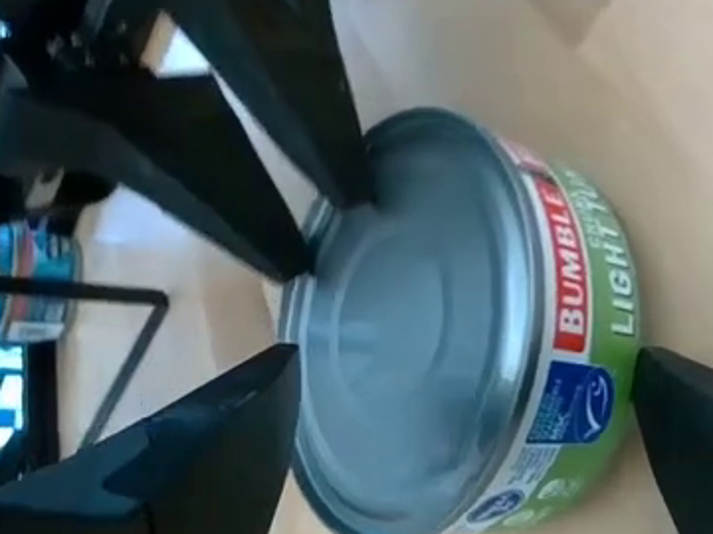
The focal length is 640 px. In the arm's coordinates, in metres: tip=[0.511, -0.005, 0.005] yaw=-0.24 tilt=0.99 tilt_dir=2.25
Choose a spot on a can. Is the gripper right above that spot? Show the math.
Can: at (460, 317)
Spot straight below the gripper: (474, 368)
Error right in the image: about 0.005 m (measured parallel to the ground, though from here the point appears left of the landing spot)
Error up in the image: about 0.008 m
Image right, in the arm's axes = (cos(yaw), sin(yaw)) = (cos(-0.24), sin(-0.24)) = (0.971, -0.238)
Image up, in the arm's axes = (-sin(yaw), cos(yaw)) = (0.238, 0.971)
Move = error right * image right + error up * image up = 0.005 * (0.971, -0.238) + 0.008 * (0.238, 0.971) = (0.007, 0.007) m
New position = tip + move = (0.511, -0.005) + (0.007, 0.007) = (0.518, 0.002) m
Length of the move = sqrt(0.007^2 + 0.007^2) = 0.010 m
Lined up (within 0.02 m)? 0.010 < 0.02, so yes
